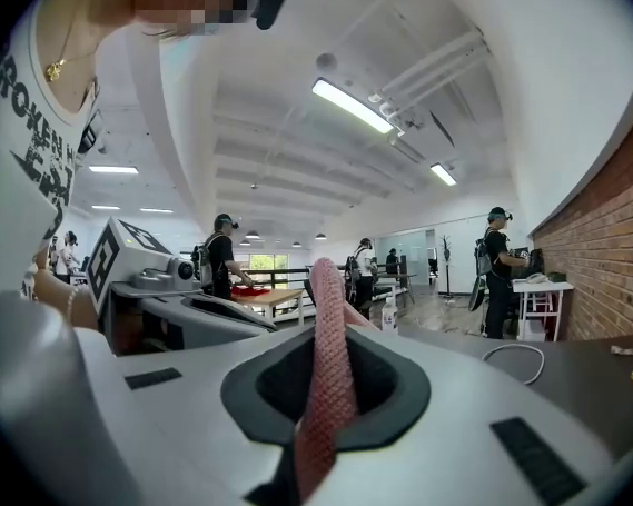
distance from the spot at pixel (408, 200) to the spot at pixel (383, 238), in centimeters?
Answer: 154.3 cm.
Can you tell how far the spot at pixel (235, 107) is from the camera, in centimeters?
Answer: 190.8 cm.
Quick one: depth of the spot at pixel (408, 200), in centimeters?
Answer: 479.0 cm.
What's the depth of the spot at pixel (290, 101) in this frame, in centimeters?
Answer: 191.1 cm.
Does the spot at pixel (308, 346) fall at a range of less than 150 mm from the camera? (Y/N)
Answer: Y.
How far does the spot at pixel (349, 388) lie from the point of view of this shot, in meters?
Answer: 0.067 m.
